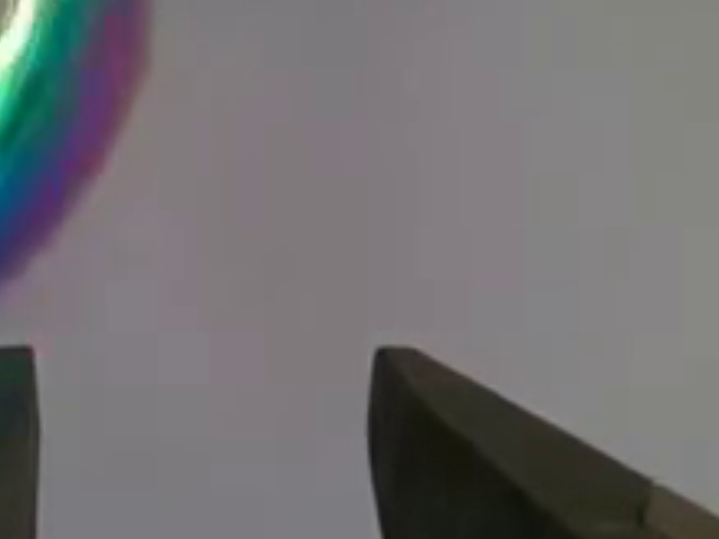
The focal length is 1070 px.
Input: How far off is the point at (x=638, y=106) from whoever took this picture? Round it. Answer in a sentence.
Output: The point at (x=638, y=106) sits 22 cm from the camera.
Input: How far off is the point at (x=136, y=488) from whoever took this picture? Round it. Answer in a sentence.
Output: The point at (x=136, y=488) sits 18 cm from the camera.
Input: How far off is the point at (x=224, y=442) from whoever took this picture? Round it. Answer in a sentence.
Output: The point at (x=224, y=442) sits 19 cm from the camera.
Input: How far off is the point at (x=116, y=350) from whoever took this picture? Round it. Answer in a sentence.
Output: The point at (x=116, y=350) sits 18 cm from the camera.
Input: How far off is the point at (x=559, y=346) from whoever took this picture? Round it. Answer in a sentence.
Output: The point at (x=559, y=346) sits 21 cm from the camera.
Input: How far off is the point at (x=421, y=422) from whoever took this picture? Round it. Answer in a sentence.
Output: The point at (x=421, y=422) sits 10 cm from the camera.
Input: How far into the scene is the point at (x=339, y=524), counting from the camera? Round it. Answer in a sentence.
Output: The point at (x=339, y=524) lies at roughly 19 cm from the camera.
